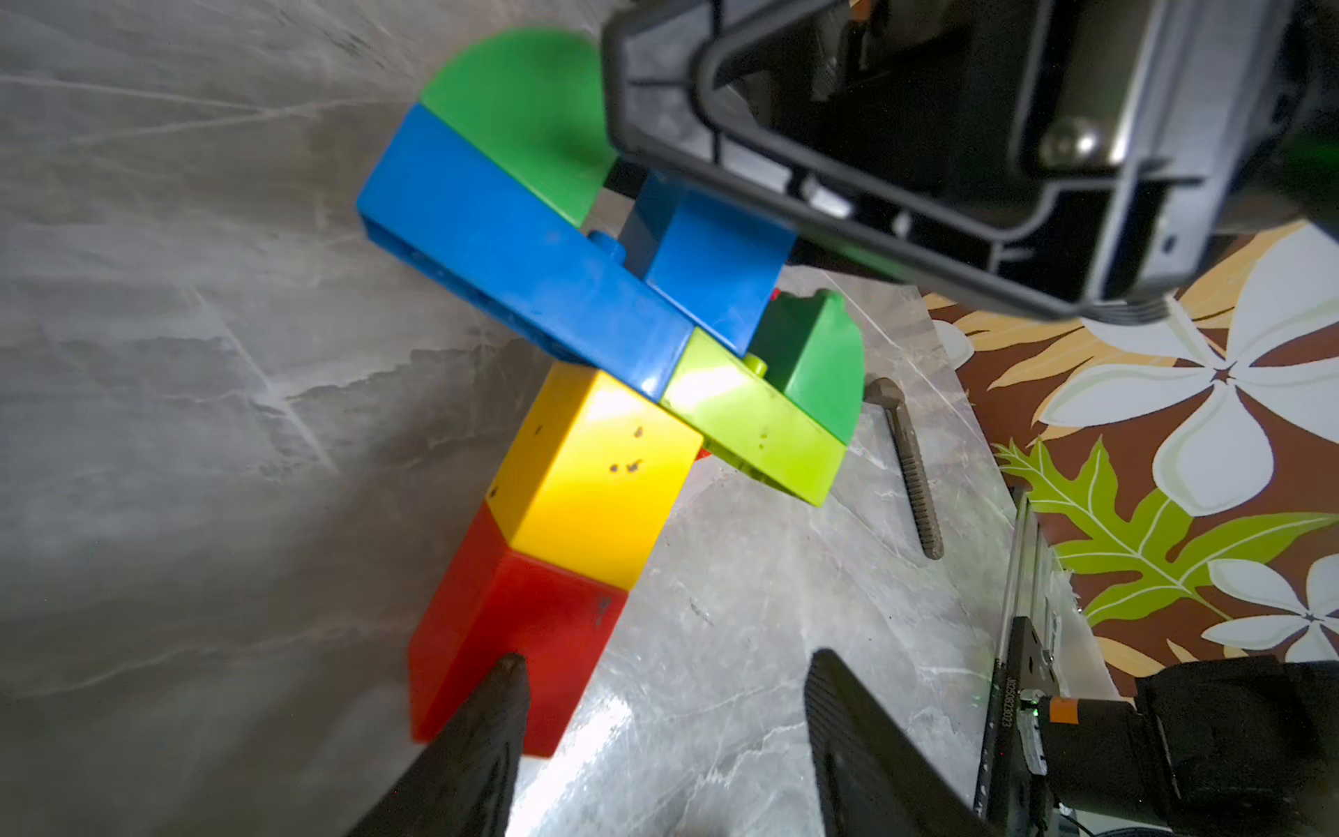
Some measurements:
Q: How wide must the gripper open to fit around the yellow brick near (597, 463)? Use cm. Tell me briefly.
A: Around 4 cm, I'd say.
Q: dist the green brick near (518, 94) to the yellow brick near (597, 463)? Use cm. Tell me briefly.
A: 6 cm or so.
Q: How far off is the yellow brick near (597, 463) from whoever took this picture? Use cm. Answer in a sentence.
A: The yellow brick near (597, 463) sits about 9 cm away.
